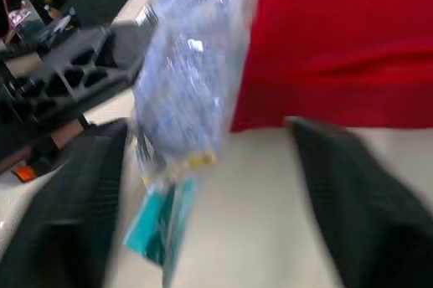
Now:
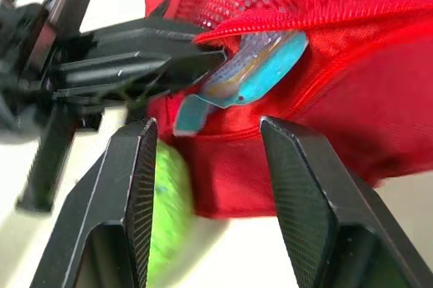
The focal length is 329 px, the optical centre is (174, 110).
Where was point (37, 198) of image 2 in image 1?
moved
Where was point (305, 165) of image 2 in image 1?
on the gripper
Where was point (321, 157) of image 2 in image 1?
on the gripper
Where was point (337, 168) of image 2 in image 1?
on the gripper
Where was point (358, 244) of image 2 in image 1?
on the gripper
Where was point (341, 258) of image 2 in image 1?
on the gripper
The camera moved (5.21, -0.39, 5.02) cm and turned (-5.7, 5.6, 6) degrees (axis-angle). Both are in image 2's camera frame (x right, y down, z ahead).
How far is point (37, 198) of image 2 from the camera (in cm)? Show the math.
Match in image 1: it moved, so can't triangulate
Depth: about 12.7 cm
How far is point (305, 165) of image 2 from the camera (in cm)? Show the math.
Match in image 1: it moves with the camera, so can't triangulate
Depth: about 6.7 cm
